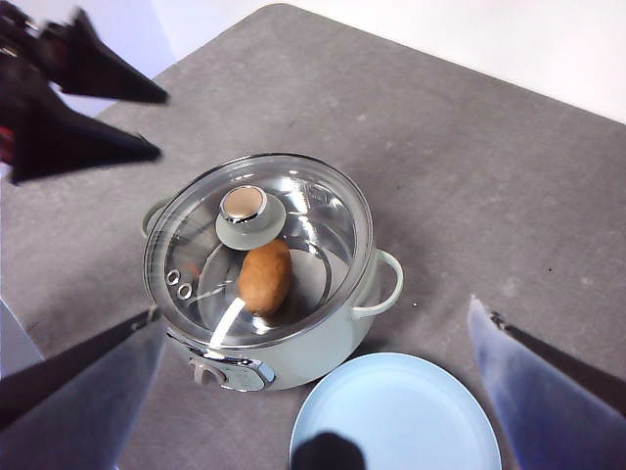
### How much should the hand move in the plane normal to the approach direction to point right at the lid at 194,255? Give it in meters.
left by 0.148 m, down by 0.139 m

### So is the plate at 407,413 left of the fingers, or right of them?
right

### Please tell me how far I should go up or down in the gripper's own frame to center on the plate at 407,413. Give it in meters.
down by 0.271 m

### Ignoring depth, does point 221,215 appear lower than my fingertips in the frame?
no

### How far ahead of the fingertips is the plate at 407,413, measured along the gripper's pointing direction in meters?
0.248 m

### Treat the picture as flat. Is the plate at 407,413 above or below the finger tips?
below

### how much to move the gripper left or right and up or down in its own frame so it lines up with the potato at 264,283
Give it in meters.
left by 0.058 m, down by 0.143 m

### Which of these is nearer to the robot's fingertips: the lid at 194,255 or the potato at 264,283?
the potato

